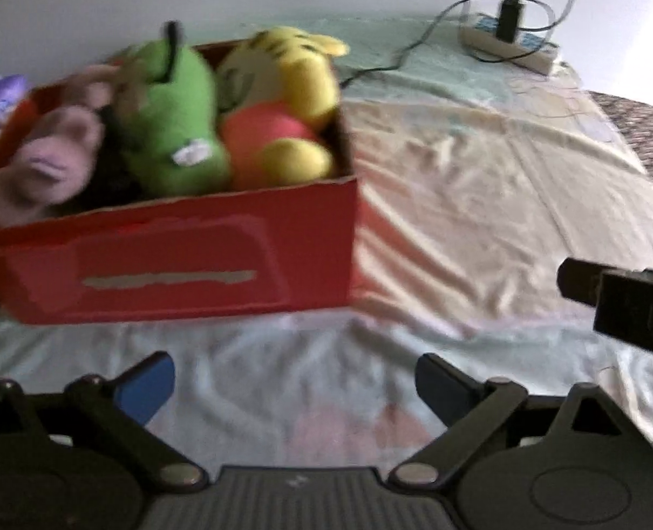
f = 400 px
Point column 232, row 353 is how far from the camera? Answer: Its depth is about 28.5 cm.
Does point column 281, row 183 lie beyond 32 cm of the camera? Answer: No.
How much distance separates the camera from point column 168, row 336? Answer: Looks like 29.2 cm.
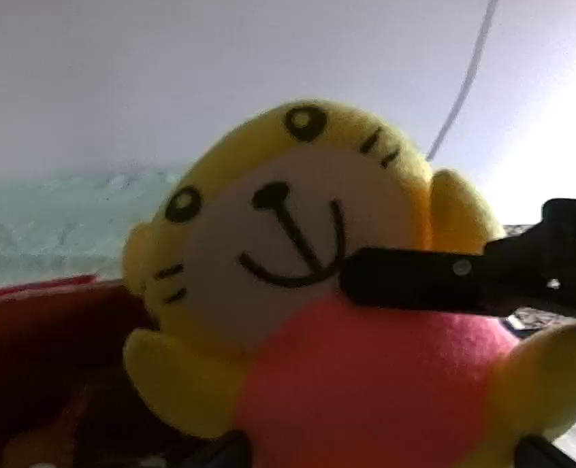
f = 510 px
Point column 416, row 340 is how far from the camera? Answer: Its depth is about 13.2 cm.
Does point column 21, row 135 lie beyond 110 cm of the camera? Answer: No.
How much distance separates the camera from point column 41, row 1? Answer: Looks like 49.5 cm.
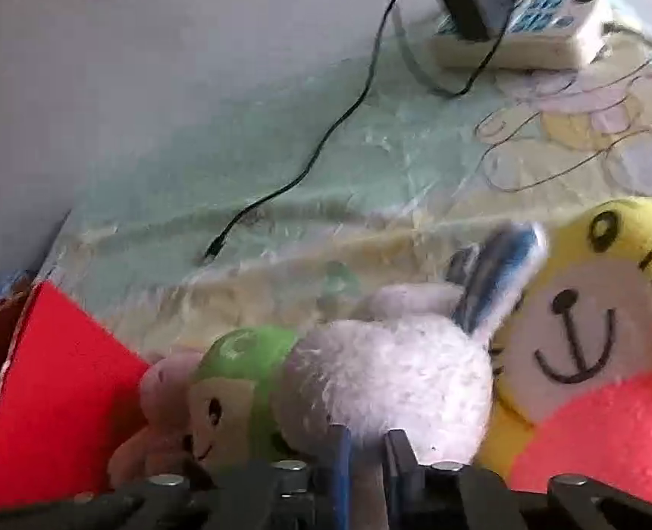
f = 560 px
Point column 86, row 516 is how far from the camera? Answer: Its depth is about 7.0 cm.
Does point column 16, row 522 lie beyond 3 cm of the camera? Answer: Yes.
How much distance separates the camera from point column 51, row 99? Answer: Looks like 69.0 cm.
